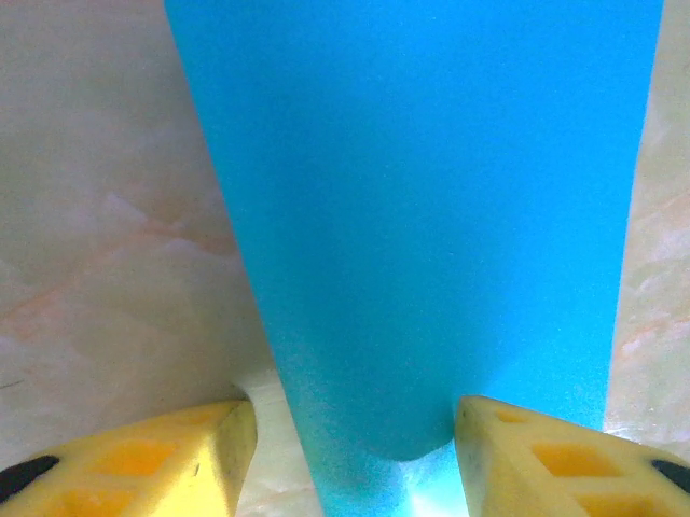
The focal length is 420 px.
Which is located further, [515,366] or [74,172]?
[515,366]

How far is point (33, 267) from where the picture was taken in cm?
6.8

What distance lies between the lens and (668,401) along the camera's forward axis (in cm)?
14.0

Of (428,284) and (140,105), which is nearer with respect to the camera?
(140,105)

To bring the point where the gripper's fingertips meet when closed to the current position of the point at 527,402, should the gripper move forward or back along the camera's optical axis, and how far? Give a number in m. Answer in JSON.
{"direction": "forward", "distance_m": 0.022}

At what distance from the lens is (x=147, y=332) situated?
0.255 ft

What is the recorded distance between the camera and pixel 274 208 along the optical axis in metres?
0.076

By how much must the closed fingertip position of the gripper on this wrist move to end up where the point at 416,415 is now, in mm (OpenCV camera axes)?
(17, 9, 10)

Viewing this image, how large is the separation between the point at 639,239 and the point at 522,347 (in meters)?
0.040

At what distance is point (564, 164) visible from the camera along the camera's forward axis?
9.1 centimetres

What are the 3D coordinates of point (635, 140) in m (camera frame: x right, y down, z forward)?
(0.065, -0.026, 0.094)

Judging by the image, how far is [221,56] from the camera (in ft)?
0.211

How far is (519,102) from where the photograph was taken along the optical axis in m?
0.082

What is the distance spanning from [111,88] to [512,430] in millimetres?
85

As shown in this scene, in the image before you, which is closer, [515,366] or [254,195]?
[254,195]

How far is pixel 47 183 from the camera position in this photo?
0.211ft

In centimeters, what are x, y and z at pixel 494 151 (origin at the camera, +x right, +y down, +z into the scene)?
(3.0, -2.1, 8.4)

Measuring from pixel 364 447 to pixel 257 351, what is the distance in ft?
0.132

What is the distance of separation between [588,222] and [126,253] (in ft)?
0.324

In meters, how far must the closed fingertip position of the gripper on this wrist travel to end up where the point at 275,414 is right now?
0.017

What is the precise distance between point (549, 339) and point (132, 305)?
99 mm

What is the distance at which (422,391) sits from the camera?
103mm

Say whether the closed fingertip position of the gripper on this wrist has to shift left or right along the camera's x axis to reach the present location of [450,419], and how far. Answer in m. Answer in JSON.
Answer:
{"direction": "right", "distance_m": 0.026}

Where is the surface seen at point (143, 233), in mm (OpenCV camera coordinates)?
(-34, -4, 71)

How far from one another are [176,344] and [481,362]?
0.071 meters
